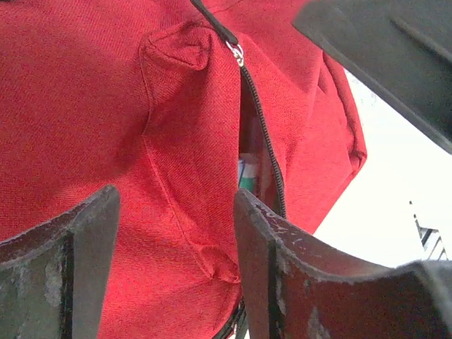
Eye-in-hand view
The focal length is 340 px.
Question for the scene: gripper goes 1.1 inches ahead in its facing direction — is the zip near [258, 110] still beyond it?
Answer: yes
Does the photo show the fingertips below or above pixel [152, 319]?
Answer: above
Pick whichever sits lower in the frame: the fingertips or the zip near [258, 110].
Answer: the fingertips
